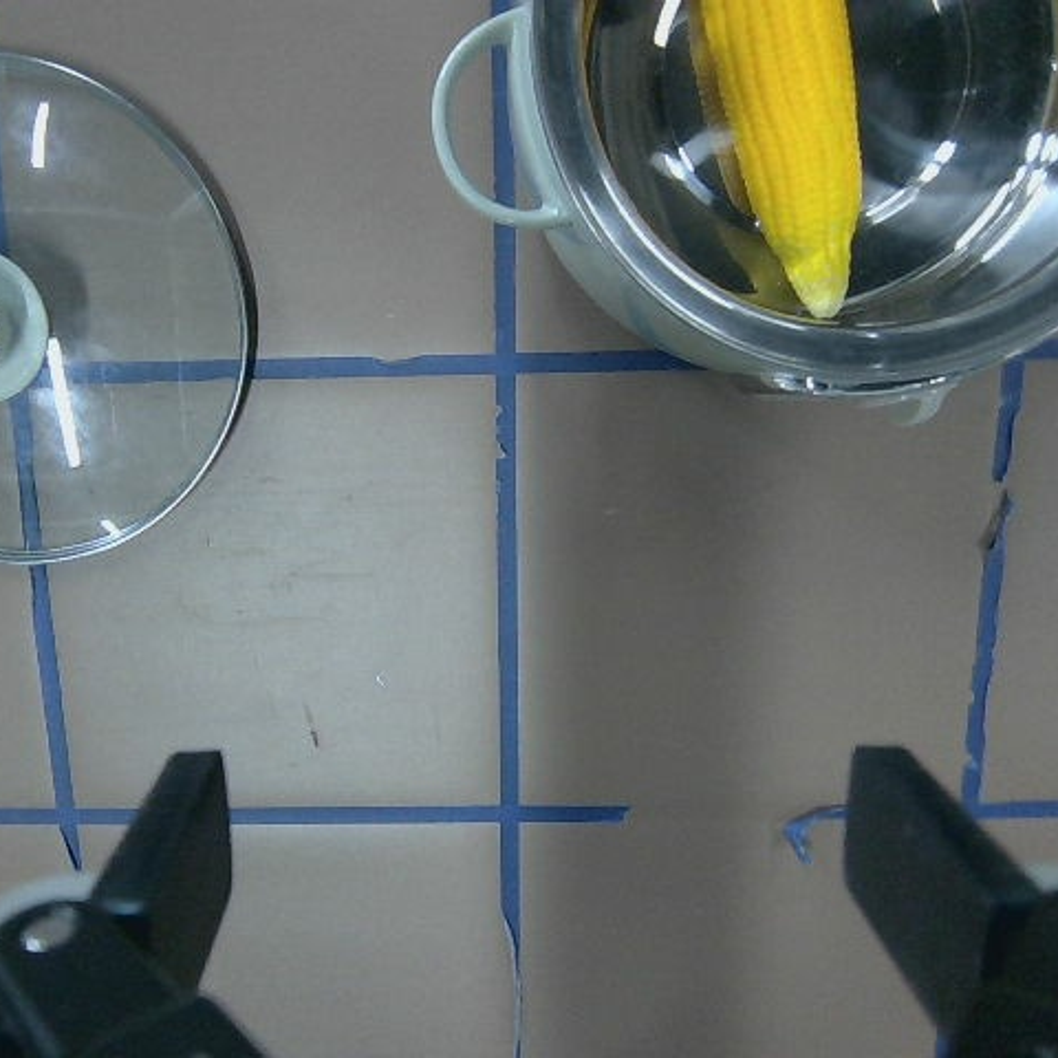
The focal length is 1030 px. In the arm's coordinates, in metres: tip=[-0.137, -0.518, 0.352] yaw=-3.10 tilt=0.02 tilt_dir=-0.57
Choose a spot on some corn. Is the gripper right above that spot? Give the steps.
Corn: at (779, 56)
Spot straight below the gripper: (512, 465)
Offset right in the image ≈ 0.096 m
Offset up in the image ≈ 0.160 m
Image right, in the arm's axes = (cos(yaw), sin(yaw)) = (cos(-3.10), sin(-3.10)) = (-0.999, -0.042)
Image up, in the arm's axes = (-sin(yaw), cos(yaw)) = (0.042, -0.999)
Move = offset right × image right + offset up × image up = 0.096 × (-0.999, -0.042) + 0.160 × (0.042, -0.999) = (-0.089, -0.164) m
Target = tip + move = (-0.137, -0.518) + (-0.089, -0.164) = (-0.226, -0.682) m
Distance to move = √((-0.089)² + (-0.164)²) = 0.187 m
Lined up (within 0.02 m)? 0.187 ≥ 0.02, so no
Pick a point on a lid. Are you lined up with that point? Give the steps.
Lid: at (9, 314)
Spot straight below the gripper: (512, 465)
Offset right in the image ≈ -0.220 m
Offset up in the image ≈ 0.077 m
Image right, in the arm's axes = (cos(yaw), sin(yaw)) = (cos(-3.10), sin(-3.10)) = (-0.999, -0.042)
Image up, in the arm's axes = (-sin(yaw), cos(yaw)) = (0.042, -0.999)
Move = offset right × image right + offset up × image up = -0.220 × (-0.999, -0.042) + 0.077 × (0.042, -0.999) = (0.223, -0.068) m
Target = tip + move = (-0.137, -0.518) + (0.223, -0.068) = (0.086, -0.586) m
Distance to move = √(0.223² + (-0.068)²) = 0.233 m
Lined up (within 0.02 m)? 0.233 ≥ 0.02, so no
